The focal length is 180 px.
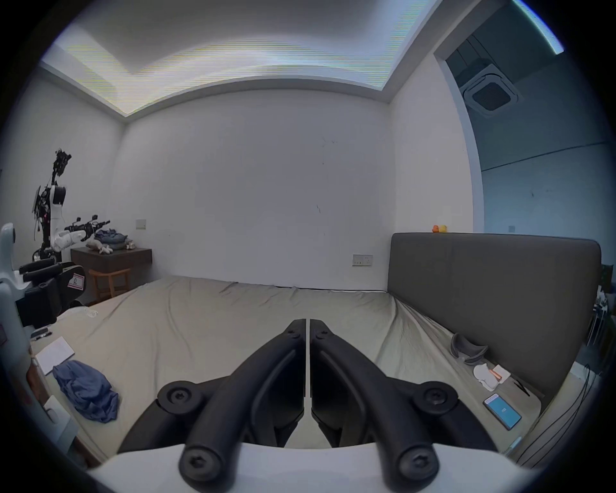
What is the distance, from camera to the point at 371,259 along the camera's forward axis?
1496 millimetres

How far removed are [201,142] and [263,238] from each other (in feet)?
3.700

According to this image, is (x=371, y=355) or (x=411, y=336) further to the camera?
(x=411, y=336)

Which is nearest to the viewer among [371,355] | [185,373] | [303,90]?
[185,373]

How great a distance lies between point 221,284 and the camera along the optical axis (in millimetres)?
1351

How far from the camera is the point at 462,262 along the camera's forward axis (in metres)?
0.654

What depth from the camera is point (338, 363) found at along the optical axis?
6.5 cm

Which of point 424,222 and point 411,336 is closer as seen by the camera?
point 411,336

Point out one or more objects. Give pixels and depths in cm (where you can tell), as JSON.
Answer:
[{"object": "olive-green bed", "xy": [207, 326], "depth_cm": 71.4}, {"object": "crumpled blue shirt", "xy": [87, 391]}, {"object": "phone", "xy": [502, 411]}, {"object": "grey headboard", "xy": [493, 287]}]

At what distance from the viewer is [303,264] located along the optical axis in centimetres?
147.4

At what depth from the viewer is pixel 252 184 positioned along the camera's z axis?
4.606ft

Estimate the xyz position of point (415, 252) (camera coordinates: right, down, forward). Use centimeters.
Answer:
(71.7, 3.8, 108.4)

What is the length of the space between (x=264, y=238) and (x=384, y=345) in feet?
3.746

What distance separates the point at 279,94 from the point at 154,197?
159.3 centimetres

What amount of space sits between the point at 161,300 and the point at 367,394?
127.3 centimetres

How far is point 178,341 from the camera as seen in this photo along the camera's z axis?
21.58 inches

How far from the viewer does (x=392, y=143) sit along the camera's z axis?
1.434 m

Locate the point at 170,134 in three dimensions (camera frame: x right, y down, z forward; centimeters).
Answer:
(-142.4, -116.2, 129.8)
